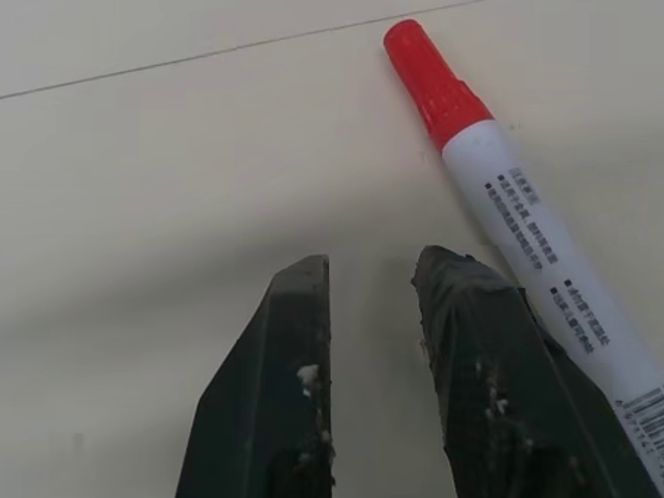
estimated depth of the point at (x=485, y=326) (inches): 3
viewer distance to the point at (x=60, y=425) (inches): 4
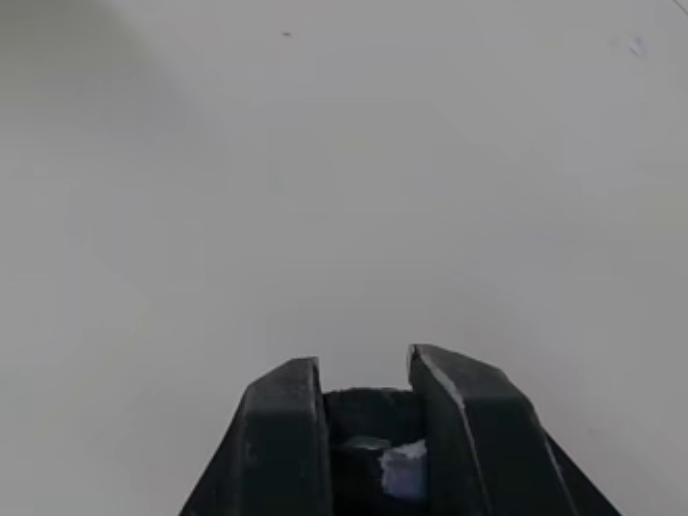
estimated depth of the point at (x=63, y=25) (inches): 6
viewer distance to the point at (x=303, y=496) (inches): 3
